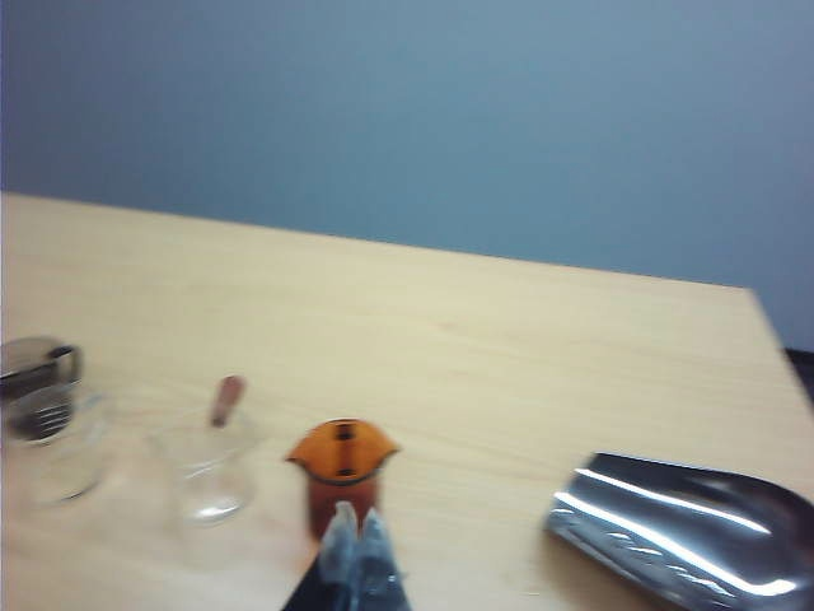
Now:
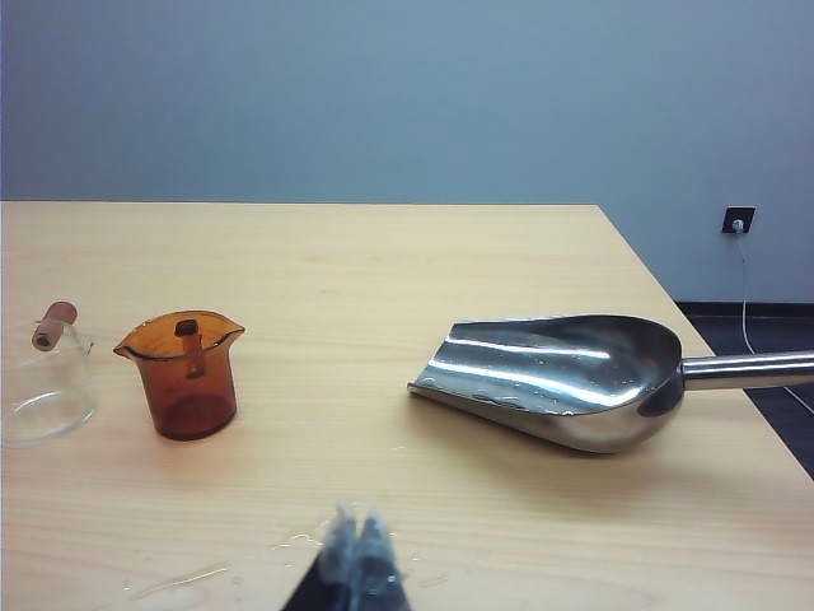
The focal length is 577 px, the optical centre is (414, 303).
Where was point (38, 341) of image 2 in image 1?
[214, 421]
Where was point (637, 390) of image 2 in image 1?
[790, 581]
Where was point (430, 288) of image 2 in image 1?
[565, 384]
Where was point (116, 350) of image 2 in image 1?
[287, 459]
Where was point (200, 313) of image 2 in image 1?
[356, 423]
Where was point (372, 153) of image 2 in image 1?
[499, 165]
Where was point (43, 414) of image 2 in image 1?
[211, 489]
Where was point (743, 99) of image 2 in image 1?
out of view
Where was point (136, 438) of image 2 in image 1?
[290, 533]
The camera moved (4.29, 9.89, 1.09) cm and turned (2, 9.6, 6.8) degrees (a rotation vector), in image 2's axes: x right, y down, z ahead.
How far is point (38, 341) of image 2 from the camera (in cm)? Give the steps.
Same point in image 1: (214, 421)
Lens distortion: small
With the camera's turn undone = (214, 421) rotated by (-2, -9.6, -6.8) degrees = (114, 483)
Shift in y = 483 - 341 = 142 px
Pixels from centre = 483 - 303 = 180 px
Depth = (focal length · move down - pixels from centre · move ahead) / shift = (577 · 9.89 - 180 · 1.09) / 142 = (5706.53 - 196.2) / 142 = 5510.33 / 142 = 38.8 cm
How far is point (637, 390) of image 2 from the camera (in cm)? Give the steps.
Same point in image 1: (790, 581)
Lens distortion: small
With the camera's turn undone = (790, 581) rotated by (-2, -9.6, -6.8) degrees = (697, 542)
Shift in y = 542 - 390 = 152 px
Pixels from centre = 542 - 303 = 239 px
Depth = (focal length · move down - pixels from centre · move ahead) / shift = (577 · 9.89 - 239 · 1.09) / 152 = (5706.53 - 260.51) / 152 = 5446.02 / 152 = 35.8 cm
